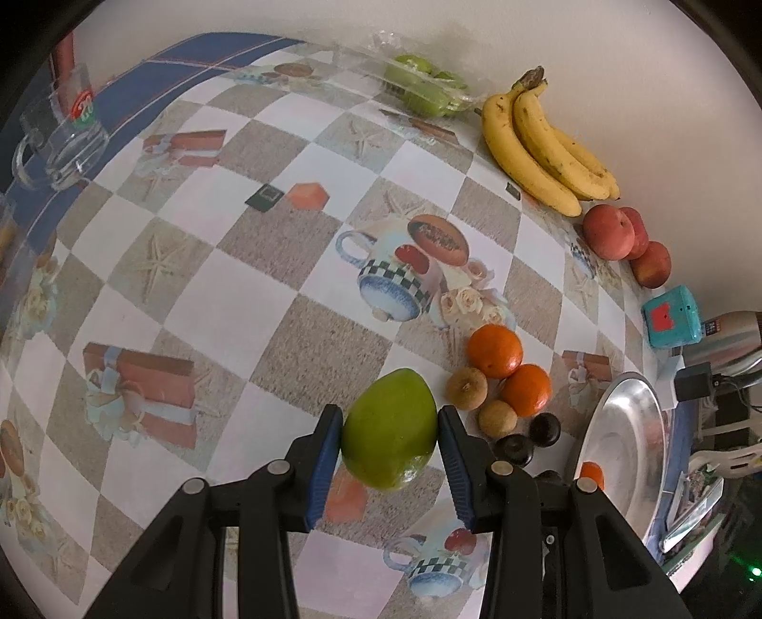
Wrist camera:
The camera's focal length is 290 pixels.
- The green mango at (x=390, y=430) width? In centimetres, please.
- 4.8 cm.
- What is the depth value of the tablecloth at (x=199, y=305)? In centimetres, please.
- 14.8 cm.
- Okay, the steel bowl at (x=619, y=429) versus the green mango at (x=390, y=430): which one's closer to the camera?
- The green mango.
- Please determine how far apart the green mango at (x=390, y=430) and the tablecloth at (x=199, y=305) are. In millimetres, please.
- 132 mm.
